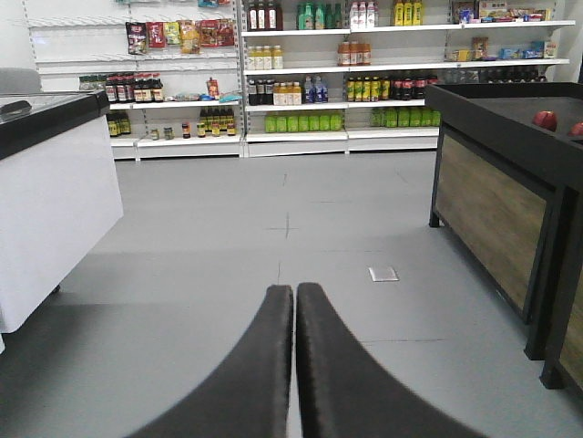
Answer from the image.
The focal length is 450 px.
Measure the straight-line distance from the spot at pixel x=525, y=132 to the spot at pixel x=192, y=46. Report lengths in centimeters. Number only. 333.4
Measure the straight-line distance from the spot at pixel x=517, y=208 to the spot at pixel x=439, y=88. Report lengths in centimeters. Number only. 79.9
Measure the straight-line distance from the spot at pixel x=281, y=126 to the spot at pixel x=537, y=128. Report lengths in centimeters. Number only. 297.6
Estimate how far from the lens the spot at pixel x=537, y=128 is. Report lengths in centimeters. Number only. 126.6
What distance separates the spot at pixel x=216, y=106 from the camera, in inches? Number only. 163.7
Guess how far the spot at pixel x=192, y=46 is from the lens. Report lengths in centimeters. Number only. 402.1
